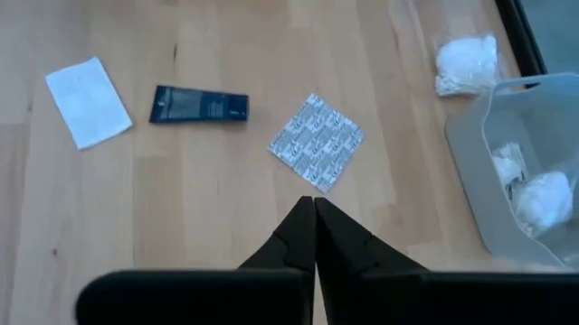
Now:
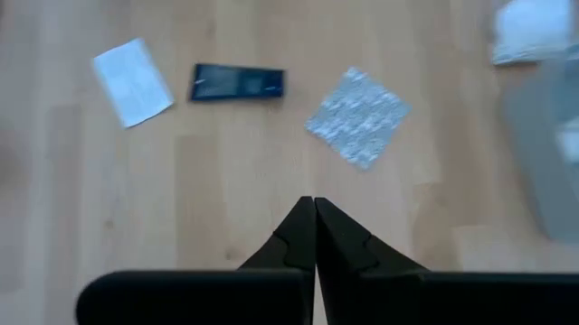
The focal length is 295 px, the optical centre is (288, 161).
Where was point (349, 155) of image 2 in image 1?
[311, 178]
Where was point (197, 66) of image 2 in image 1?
[159, 88]
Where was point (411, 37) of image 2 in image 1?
[367, 68]
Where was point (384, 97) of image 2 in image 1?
[342, 123]
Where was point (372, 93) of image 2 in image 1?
[331, 119]
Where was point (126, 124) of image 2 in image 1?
[79, 145]
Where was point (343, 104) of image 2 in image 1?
[304, 128]
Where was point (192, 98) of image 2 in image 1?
[152, 120]
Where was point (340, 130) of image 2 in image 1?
[302, 153]
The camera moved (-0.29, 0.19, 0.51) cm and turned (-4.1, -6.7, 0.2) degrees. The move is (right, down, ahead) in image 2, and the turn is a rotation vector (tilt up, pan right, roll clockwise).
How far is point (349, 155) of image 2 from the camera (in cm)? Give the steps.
Same point in image 1: (311, 178)
Lens distortion: small
Corrected for the turn = (311, 178) rotated by (4.1, 6.7, -0.2) degrees = (346, 157)
Parallax in x = 346 - 349 = -3 px, too small to triangulate
Estimated depth: about 31.5 cm
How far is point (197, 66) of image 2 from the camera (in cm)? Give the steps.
Same point in image 1: (159, 88)
Lens distortion: small
Corrected for the turn = (159, 88) rotated by (4.1, 6.7, -0.2) degrees = (196, 69)
Parallax in y = 69 - 66 = 3 px, too small to triangulate
Estimated depth: about 31.9 cm
